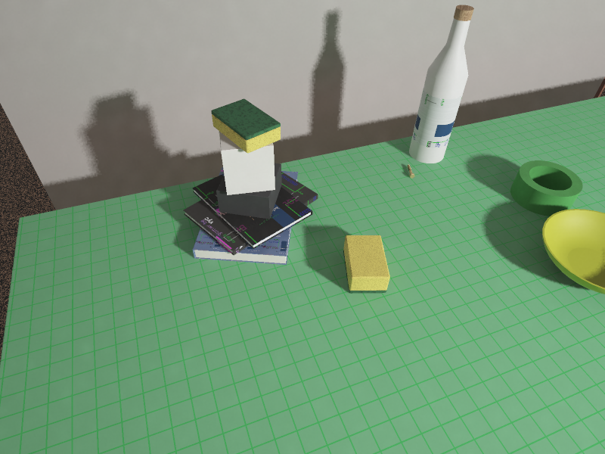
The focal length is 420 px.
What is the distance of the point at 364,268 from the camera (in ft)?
2.134

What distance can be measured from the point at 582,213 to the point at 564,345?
0.270 m

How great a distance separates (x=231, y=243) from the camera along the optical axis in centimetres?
69.3

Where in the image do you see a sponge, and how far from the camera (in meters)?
(365, 264), 0.657 meters

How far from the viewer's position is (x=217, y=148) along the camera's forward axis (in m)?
1.113

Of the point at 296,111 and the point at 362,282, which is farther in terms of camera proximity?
the point at 296,111

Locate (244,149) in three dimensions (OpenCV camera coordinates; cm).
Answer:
(-8.5, -11.4, 62.2)

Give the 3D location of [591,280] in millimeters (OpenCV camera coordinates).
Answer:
(467, 86, 688)

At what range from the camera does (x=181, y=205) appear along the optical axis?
0.806 meters

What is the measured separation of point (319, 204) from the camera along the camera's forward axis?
815 mm

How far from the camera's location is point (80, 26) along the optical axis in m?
0.822

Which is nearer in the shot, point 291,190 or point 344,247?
point 344,247

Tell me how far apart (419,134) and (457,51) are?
6.91 inches

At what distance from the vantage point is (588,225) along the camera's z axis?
754 millimetres

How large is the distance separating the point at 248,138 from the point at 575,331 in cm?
55.3

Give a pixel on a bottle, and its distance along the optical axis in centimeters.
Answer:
(442, 93), 80.6 centimeters

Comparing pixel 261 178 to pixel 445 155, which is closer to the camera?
pixel 261 178

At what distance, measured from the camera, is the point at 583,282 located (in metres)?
0.641

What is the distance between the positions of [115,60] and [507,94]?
3.803ft
